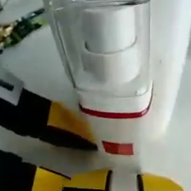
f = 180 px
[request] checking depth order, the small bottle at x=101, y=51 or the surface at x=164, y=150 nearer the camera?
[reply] That's the small bottle at x=101, y=51.
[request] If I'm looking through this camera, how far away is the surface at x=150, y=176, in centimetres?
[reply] The depth is 9.6 centimetres.
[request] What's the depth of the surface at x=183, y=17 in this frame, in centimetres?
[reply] Roughly 5.7 centimetres.
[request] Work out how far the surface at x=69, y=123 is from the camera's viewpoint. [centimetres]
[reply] It's about 12.6 centimetres away.
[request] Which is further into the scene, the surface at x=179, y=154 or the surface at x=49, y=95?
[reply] The surface at x=49, y=95 is further.
